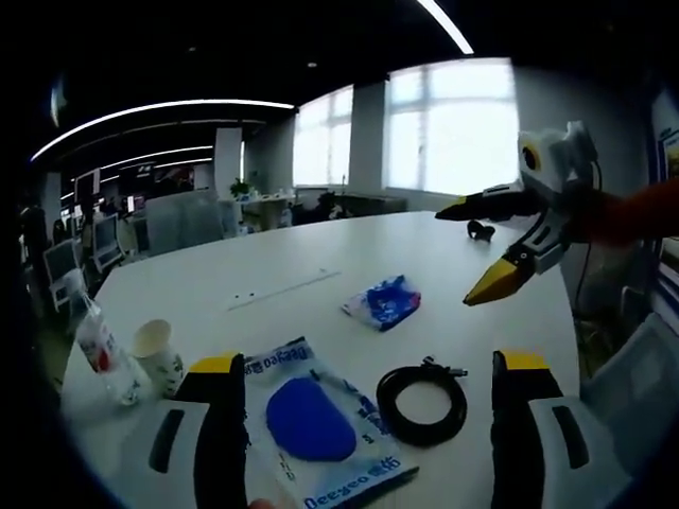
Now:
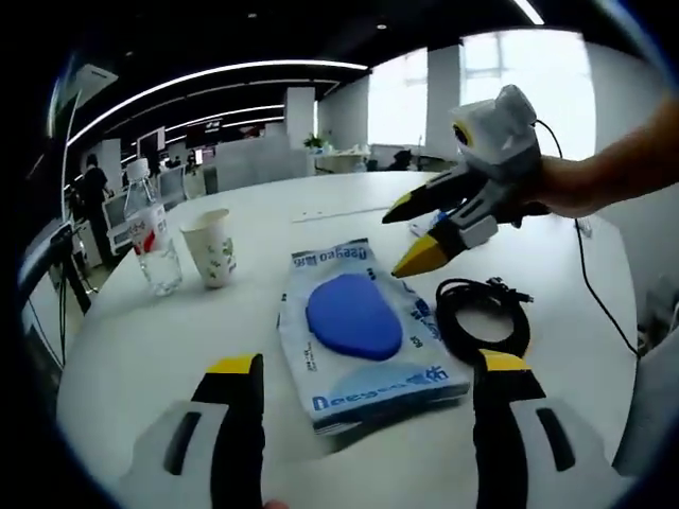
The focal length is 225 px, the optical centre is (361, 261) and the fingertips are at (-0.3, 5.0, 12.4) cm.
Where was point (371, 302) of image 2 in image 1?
[321, 406]
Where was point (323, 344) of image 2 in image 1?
[291, 455]
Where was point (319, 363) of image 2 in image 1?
[295, 471]
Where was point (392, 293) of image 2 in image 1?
[337, 394]
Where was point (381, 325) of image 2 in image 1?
[334, 428]
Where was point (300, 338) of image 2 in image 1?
[272, 452]
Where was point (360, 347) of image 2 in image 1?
[322, 453]
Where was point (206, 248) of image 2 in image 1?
[160, 370]
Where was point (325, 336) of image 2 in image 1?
[291, 448]
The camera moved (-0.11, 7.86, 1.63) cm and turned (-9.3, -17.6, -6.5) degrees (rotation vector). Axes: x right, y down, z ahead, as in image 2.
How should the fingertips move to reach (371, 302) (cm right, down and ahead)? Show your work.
Match in image 1: (321, 406)
Lens distortion: too large to triangulate
Depth ≈ 20.6 cm
Right of the camera = (x - centre x) * depth / focal length = (371 - 361) * 20.6 / 225 = 0.9 cm
Down from the camera = (y - centre y) * depth / focal length = (302 - 261) * 20.6 / 225 = 3.8 cm
From the fingertips = (right, down, depth) - fingertips = (0.9, 3.8, 20.6) - (-0.3, 5.0, 12.4) = (1.2, -1.2, 8.2) cm
Between the fingers? no
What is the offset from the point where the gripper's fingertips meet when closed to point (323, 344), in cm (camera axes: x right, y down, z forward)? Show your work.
Match in image 1: (291, 455)
Lens distortion: too large to triangulate
Depth ≈ 16.2 cm
Right of the camera ≈ -3.0 cm
Down from the camera ≈ 6.3 cm
From the fingertips = (right, down, depth) - fingertips = (-3.0, 6.3, 16.2) - (-0.3, 5.0, 12.4) = (-2.7, 1.3, 3.8) cm
Between the fingers? no
